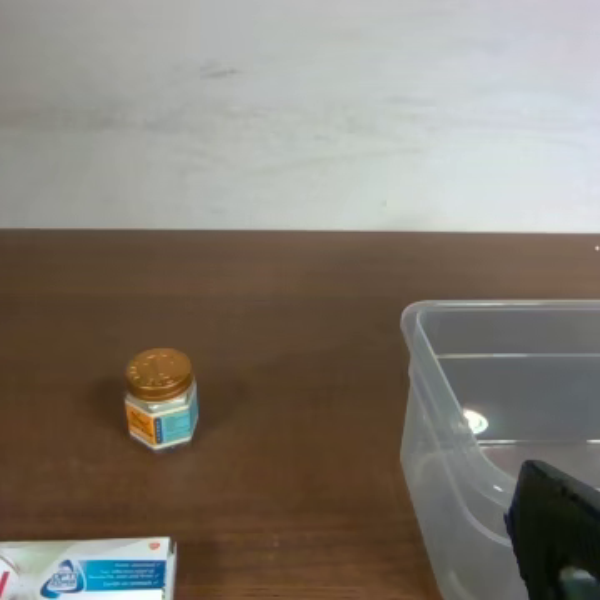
**Question:** What's the camera's distance to the small gold-lidded jar?
[A] 52.9cm [B] 31.9cm
**Answer:** B

**Question:** If you measured the small gold-lidded jar with a tape, what would you get along its longest side?
[A] 34.4cm [B] 19.4cm [C] 6.1cm [D] 10.9cm
**Answer:** C

**Question:** Determine the physical width of the small gold-lidded jar.
[A] 2.5cm [B] 4.3cm [C] 1.5cm
**Answer:** B

